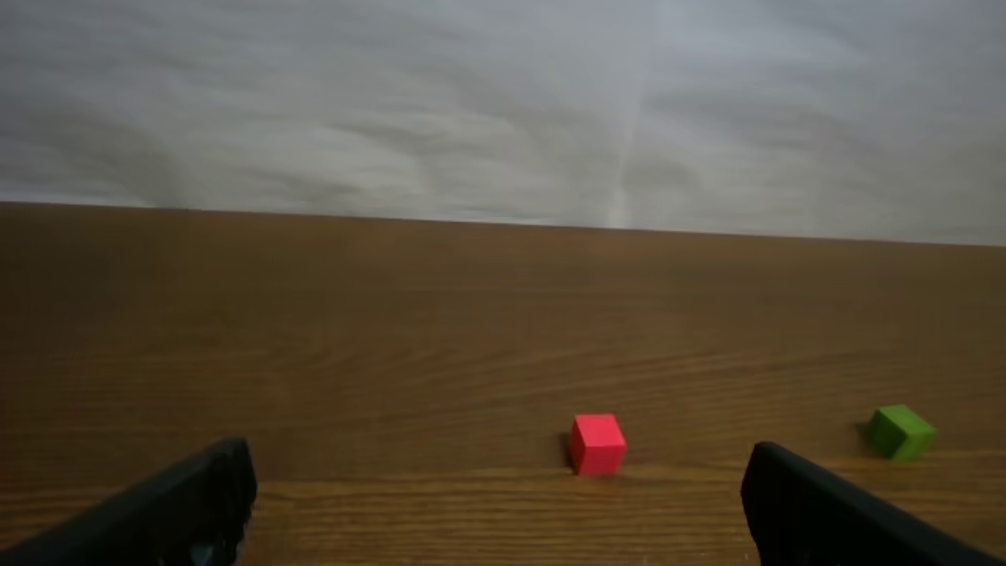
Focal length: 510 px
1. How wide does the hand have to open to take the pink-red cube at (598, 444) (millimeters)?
about 35 millimeters
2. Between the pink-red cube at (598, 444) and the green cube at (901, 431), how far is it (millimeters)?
about 224 millimeters
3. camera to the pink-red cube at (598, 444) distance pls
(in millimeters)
about 311 millimeters
